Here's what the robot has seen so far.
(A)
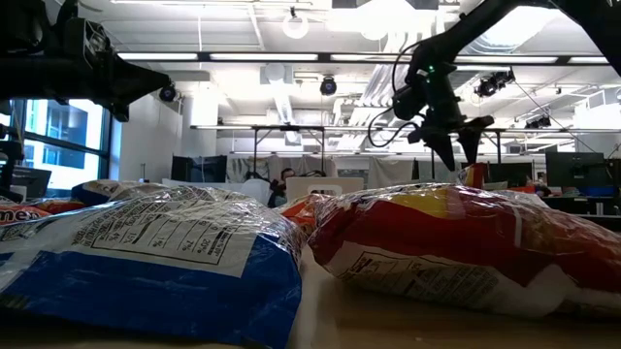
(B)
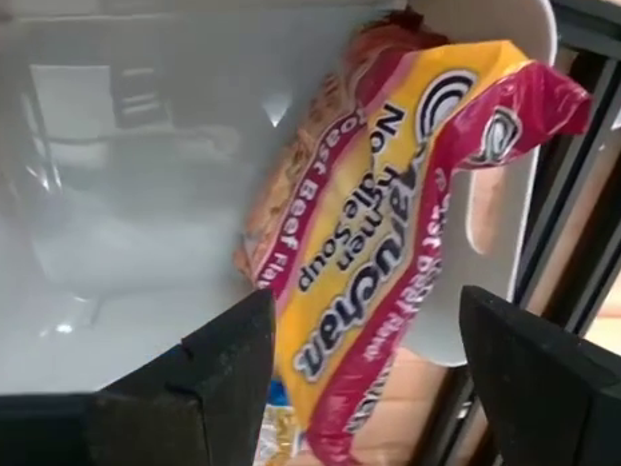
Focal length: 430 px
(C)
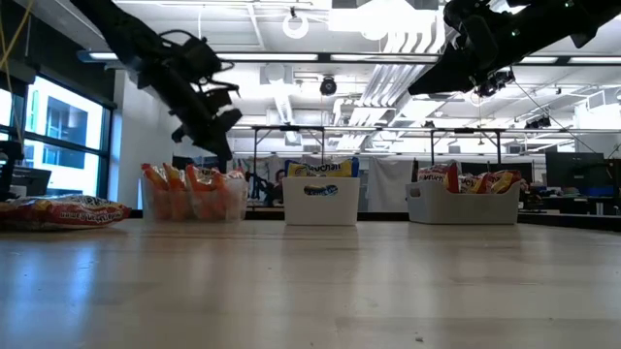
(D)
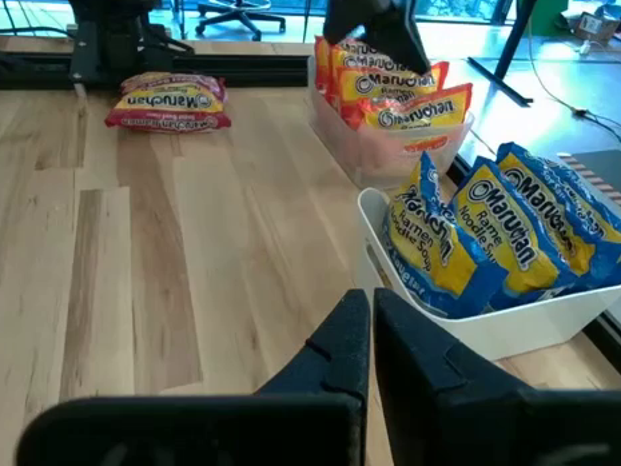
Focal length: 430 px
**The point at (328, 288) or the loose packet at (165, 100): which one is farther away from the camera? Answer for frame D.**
The loose packet at (165, 100)

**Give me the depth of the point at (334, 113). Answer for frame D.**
49.5 centimeters

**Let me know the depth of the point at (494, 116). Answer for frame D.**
267.3 centimeters

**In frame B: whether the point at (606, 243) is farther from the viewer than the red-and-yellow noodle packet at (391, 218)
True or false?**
True

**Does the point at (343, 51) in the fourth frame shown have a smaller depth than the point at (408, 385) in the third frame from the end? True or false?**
False

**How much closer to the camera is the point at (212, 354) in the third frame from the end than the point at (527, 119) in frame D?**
261.2 centimeters

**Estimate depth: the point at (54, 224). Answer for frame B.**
19.7 centimeters

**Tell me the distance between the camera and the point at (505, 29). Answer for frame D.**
388.8 centimeters

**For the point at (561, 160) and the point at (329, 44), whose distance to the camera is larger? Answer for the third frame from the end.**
The point at (561, 160)

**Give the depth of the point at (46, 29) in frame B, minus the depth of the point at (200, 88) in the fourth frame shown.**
-36.5 centimeters

